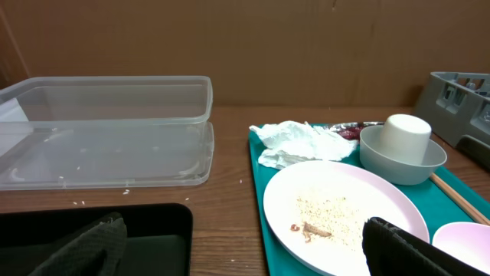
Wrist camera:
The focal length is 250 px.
Query: Quick one, camera's view: which side of the white cup is farther from the gripper, left or right?
A. right
B. left
Result: A
Query: Is the left half of the image free of the white cup?
A. no
B. yes
Result: B
